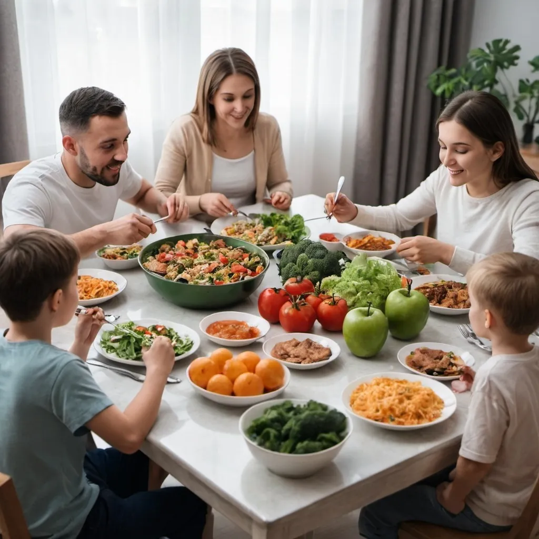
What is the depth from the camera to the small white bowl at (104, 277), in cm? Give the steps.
Edge pixels: (78, 276), (123, 276)
Physical size parallel to the image plane ~ 14.3 cm
Size in pixels = 123 - 78 = 45 px
Focal length ~ 660 px
Distance from the camera = focal length * physical size / size in pixels = 660 * 14.3 / 45 = 209.7 cm
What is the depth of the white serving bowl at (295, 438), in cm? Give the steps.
Edge pixels: (240, 429), (351, 429)
Physical size parallel to the image plane ~ 20.7 cm
Size in pixels = 351 - 240 = 111 px
Distance from the camera = focal length * physical size / size in pixels = 660 * 20.7 / 111 = 123.1 cm
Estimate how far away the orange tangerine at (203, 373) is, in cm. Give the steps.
Edge pixels: (211, 359), (192, 382)
Physical size parallel to the image plane ~ 6.8 cm
Size in pixels = sqrt((211 - 192)**2 + (382 - 359)**2) = 30 px
Distance from the camera = focal length * physical size / size in pixels = 660 * 6.8 / 30 = 149.6 cm
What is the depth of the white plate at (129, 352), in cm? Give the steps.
Edge pixels: (95, 349), (198, 334)
Physical size parallel to the image plane ~ 27.6 cm
Size in pixels = sqrt((198 - 95)**2 + (349 - 334)**2) = 104 px
Distance from the camera = focal length * physical size / size in pixels = 660 * 27.6 / 104 = 175.2 cm
